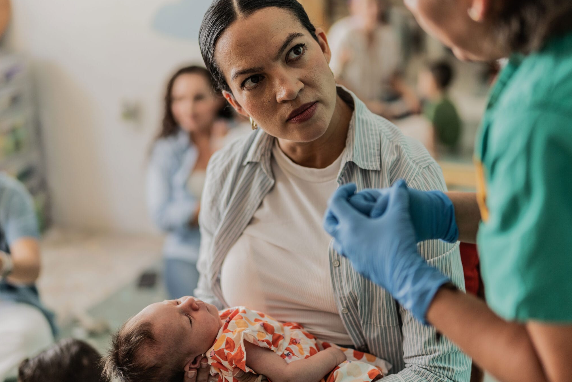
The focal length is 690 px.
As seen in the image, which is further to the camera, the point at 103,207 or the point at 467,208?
the point at 103,207

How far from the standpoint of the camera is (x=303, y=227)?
4.94 ft

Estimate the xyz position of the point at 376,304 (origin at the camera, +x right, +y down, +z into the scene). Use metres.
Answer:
(0.18, 0.23, 1.40)

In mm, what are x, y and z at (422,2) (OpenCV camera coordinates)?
(168, -231, 837)

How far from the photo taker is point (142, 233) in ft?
12.9

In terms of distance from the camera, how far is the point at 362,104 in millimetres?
1532

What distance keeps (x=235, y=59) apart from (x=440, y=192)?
0.52 m

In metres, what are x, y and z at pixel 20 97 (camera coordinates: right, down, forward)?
(-1.43, -0.51, 3.77)

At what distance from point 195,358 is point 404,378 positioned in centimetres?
42

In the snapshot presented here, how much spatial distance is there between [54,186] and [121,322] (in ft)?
4.52

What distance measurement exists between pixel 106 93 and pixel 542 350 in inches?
129

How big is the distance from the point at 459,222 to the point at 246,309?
523 millimetres

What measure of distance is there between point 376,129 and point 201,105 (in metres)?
1.50

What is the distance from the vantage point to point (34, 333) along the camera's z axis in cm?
259

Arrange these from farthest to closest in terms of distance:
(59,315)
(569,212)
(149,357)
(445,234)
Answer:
(59,315) > (149,357) > (445,234) > (569,212)

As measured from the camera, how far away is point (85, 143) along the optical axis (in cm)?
389

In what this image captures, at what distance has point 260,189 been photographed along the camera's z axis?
1.57 meters

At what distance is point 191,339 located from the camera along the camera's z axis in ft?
4.58

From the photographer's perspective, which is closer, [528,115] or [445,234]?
[528,115]

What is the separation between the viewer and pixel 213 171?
165 centimetres

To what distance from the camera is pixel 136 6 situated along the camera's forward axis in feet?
11.5

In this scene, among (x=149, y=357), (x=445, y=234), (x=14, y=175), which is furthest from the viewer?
(x=14, y=175)

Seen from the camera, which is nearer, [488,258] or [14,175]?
[488,258]
